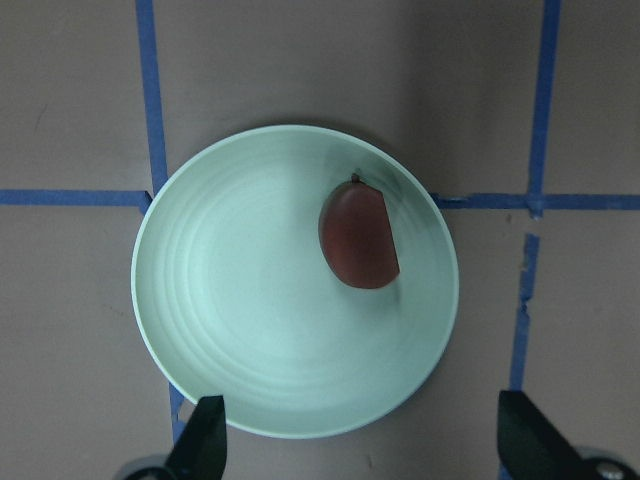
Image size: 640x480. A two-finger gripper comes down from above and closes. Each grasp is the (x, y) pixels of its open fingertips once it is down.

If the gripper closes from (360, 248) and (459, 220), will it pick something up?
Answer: No

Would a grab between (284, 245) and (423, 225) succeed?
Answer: Yes

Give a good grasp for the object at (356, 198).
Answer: [[302, 243], [402, 217]]

